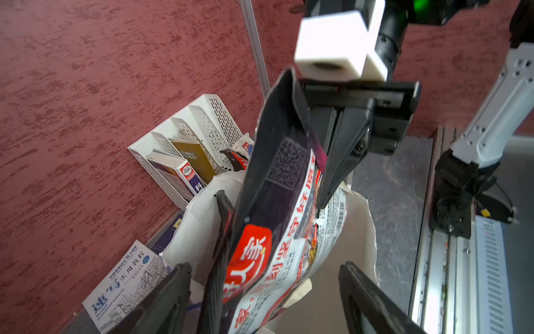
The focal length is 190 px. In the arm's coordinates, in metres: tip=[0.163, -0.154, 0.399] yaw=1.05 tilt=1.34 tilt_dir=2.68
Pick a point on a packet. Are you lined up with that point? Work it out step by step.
Packet: at (277, 219)
Going straight down, the gripper lands at: (265, 272)
Offset right in the image ≈ 0.012 m
Offset up in the image ≈ 0.011 m
Image right, in the arm's axes = (cos(yaw), sin(yaw)) = (cos(1.05), sin(1.05)) = (0.498, 0.867)
Image up, in the arm's axes = (-sin(yaw), cos(yaw)) = (-0.867, 0.498)
Move = offset right * image right + offset up * image up = 0.012 * (0.498, 0.867) + 0.011 * (-0.867, 0.498) = (-0.004, 0.016) m
Goal = tip + move = (0.163, -0.154) + (-0.004, 0.016) = (0.159, -0.138) m
Distance to move = sqrt((-0.004)^2 + 0.016^2) = 0.016 m
Lined up (within 0.02 m)? 0.016 < 0.02, so yes
